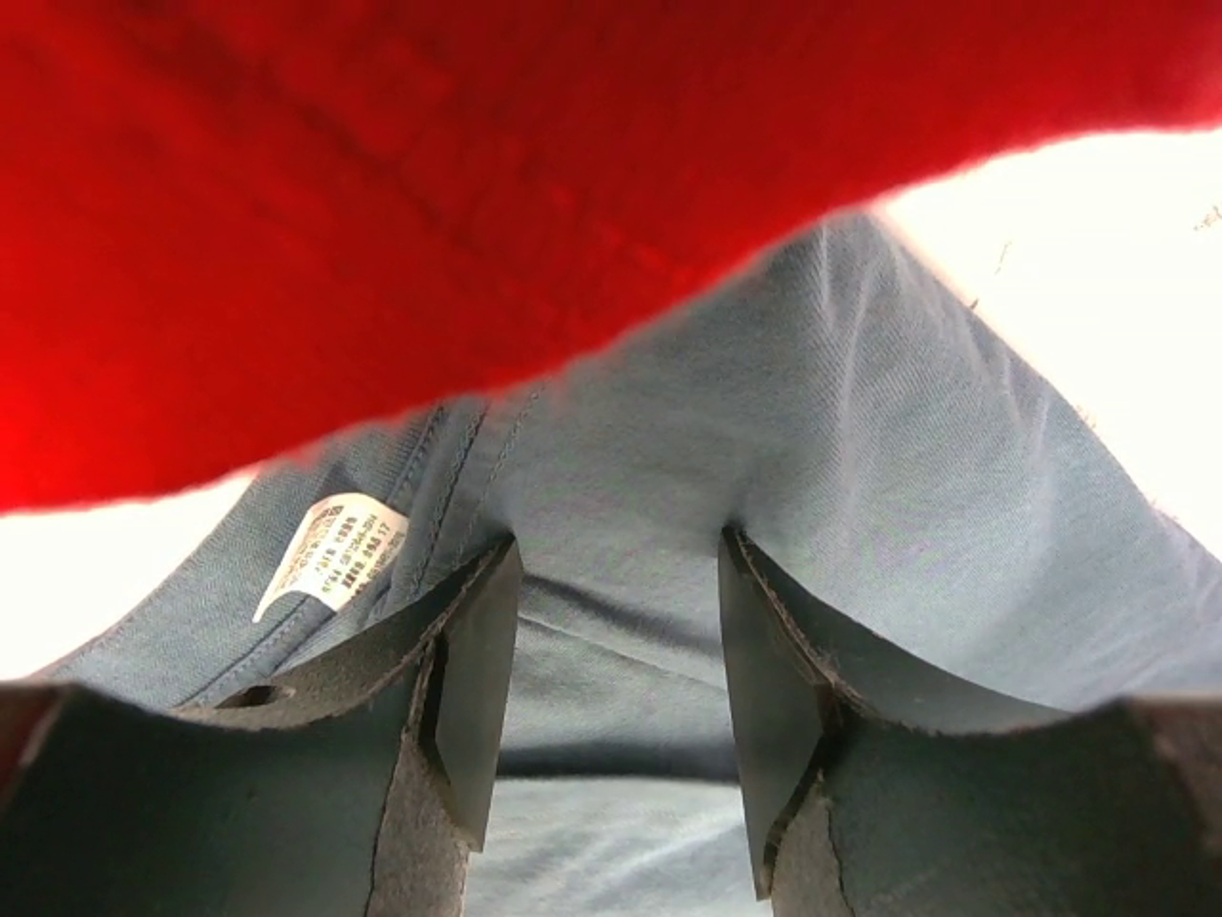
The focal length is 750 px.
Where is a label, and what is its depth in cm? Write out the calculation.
Location: (350, 535)
Edge pixels: (288, 545), (363, 588)
Size in pixels = √((363 - 288)² + (588 - 545)²) = 86 px
Real size ≈ 1.6 cm
Depth = focal length · real size / size in pixels = 750 · 1.6 / 86 = 14.0 cm
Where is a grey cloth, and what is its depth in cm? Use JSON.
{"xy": [825, 405], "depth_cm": 14.1}
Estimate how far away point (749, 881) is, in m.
0.234
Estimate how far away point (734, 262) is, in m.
0.123
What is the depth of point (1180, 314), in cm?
16.7
